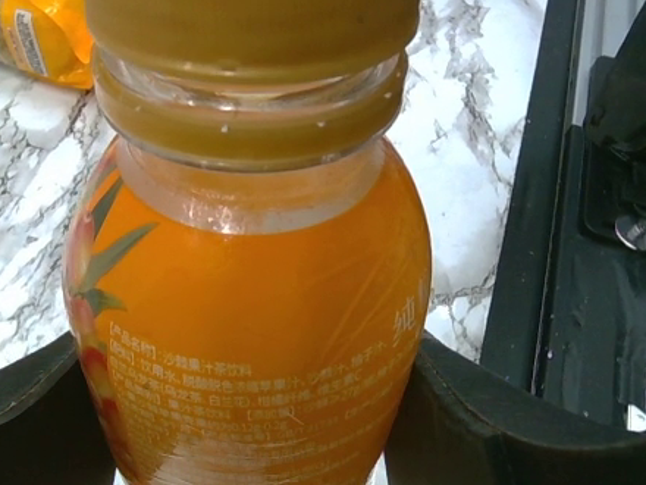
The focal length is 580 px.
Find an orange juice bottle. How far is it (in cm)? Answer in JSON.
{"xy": [247, 279], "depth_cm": 7.1}
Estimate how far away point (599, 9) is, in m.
0.541
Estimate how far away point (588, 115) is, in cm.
44.6
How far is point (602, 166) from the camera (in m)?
0.415
